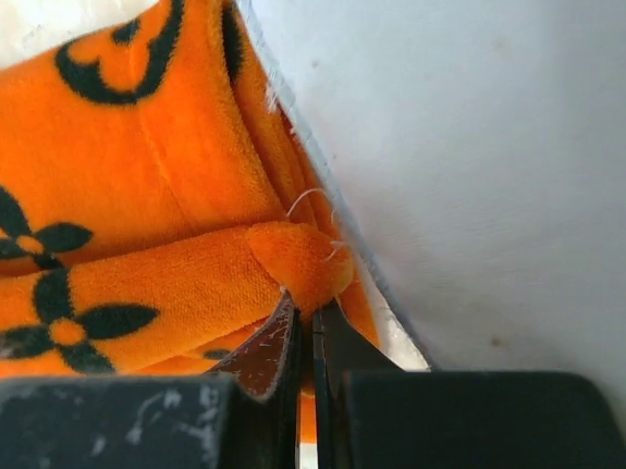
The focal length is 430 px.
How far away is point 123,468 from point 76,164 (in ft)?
0.55

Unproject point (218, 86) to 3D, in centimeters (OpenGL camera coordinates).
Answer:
(-3.4, 5.3, -15.4)

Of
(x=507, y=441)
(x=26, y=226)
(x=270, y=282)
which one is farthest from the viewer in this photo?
(x=26, y=226)

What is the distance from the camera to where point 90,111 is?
0.17 metres

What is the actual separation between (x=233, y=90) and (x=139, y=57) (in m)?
0.04

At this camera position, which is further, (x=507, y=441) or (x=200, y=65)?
(x=200, y=65)

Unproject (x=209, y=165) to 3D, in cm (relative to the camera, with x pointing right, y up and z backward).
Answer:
(-3.8, 2.5, -15.7)

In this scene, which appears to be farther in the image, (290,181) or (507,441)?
(290,181)

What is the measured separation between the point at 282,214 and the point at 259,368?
3.40 inches

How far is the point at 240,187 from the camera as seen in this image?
0.16 meters

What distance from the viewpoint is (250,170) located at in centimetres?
15.6

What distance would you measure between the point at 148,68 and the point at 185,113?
2.3 cm

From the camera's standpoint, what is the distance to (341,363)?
0.09 m

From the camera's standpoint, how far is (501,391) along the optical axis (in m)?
0.03

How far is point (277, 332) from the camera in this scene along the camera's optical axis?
4.10 inches

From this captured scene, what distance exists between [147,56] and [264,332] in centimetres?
11.6

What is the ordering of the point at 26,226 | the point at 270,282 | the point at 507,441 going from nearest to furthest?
the point at 507,441, the point at 270,282, the point at 26,226

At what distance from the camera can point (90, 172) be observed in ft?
0.56

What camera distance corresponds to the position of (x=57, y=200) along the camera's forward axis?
0.573ft

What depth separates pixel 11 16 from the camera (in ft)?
0.67

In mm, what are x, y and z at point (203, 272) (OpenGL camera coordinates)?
(-38, -13, -148)

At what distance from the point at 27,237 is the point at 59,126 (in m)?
0.05
